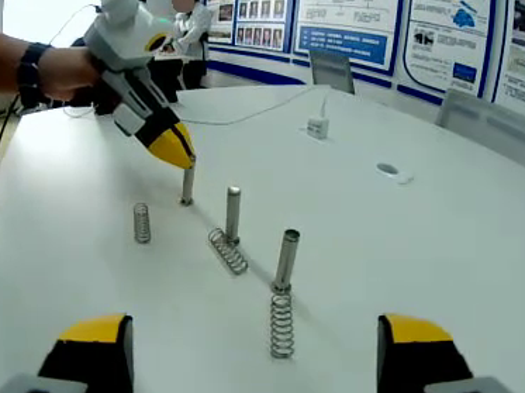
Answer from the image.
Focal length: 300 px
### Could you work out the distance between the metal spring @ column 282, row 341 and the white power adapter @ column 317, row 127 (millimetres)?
445

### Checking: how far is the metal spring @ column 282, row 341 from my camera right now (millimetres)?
182

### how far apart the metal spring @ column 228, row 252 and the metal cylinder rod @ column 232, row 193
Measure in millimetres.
55

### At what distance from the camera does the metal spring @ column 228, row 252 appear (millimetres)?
262

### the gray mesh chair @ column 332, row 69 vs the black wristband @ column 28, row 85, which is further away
gray mesh chair

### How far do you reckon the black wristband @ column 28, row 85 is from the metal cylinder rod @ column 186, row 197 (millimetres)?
218

